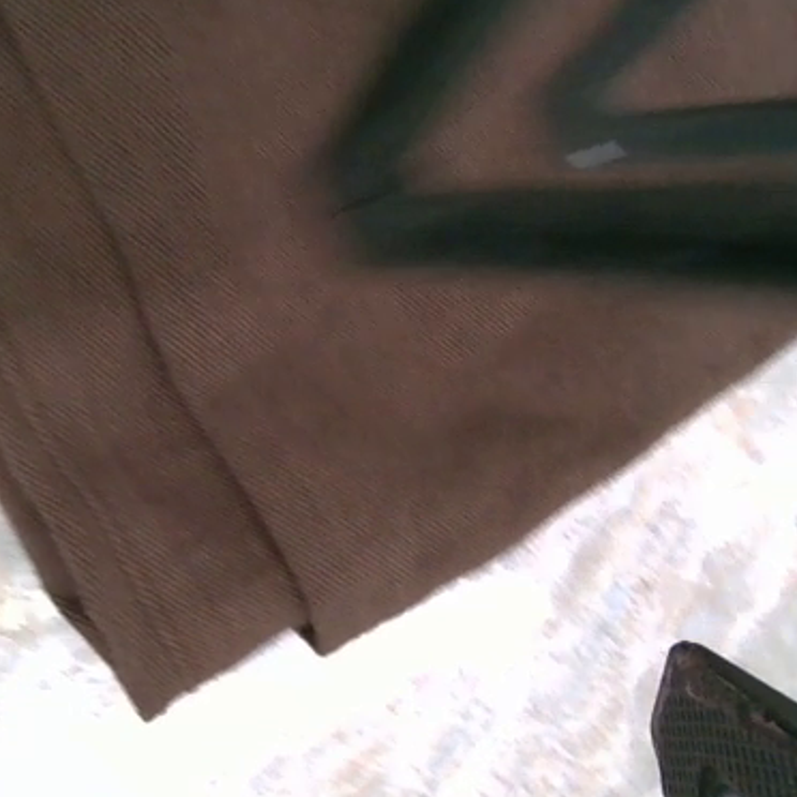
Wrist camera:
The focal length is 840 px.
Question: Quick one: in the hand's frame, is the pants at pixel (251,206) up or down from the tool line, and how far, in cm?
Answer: It's 2.9 cm up.

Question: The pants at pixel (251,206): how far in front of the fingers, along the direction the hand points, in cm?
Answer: Roughly 11.3 cm ahead of the tips.

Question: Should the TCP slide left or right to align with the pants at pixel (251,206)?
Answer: I'm going with left.

